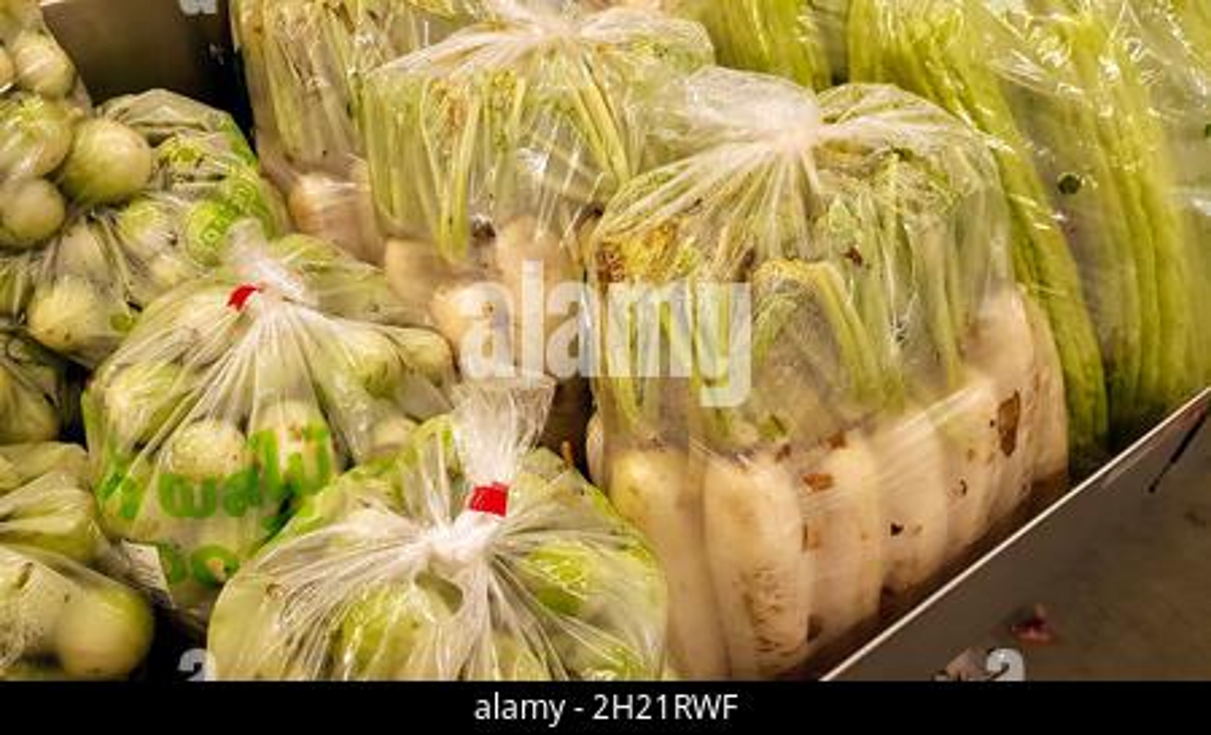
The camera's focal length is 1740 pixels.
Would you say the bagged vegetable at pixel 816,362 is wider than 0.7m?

no

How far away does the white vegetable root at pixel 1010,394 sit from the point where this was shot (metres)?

1.30m

